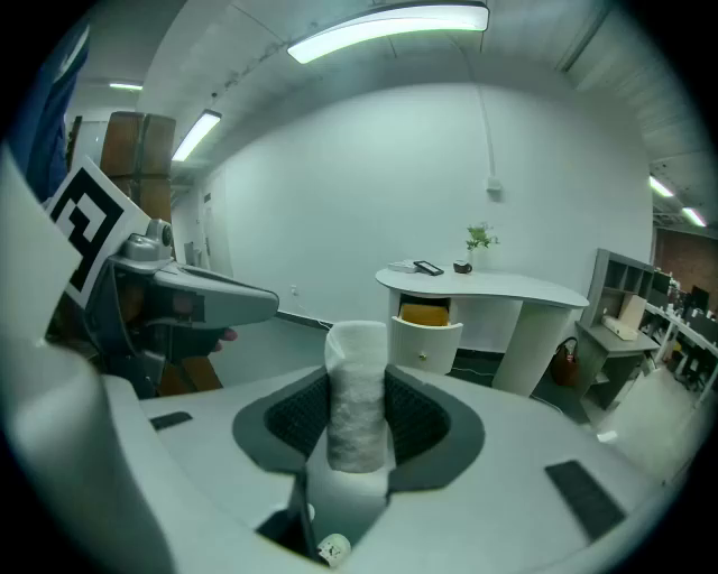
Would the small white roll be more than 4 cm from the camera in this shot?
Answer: yep
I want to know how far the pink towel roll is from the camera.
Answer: not visible
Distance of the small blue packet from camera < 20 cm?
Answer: not in the image
